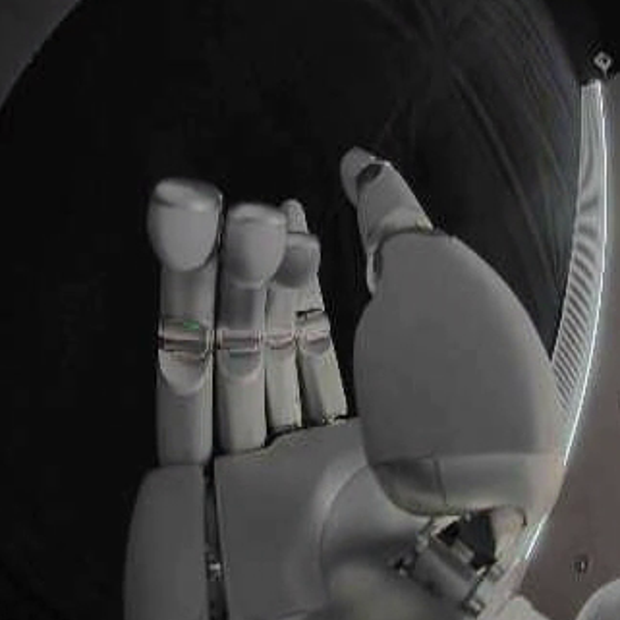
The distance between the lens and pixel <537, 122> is 35.5 in.
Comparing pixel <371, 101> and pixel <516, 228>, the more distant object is pixel <516, 228>.
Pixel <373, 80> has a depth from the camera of 24.1 in.
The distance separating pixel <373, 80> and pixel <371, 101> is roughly 2.3 in.
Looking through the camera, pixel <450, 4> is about 25.6 in away.
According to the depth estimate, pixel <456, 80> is 27.7 in from the camera.
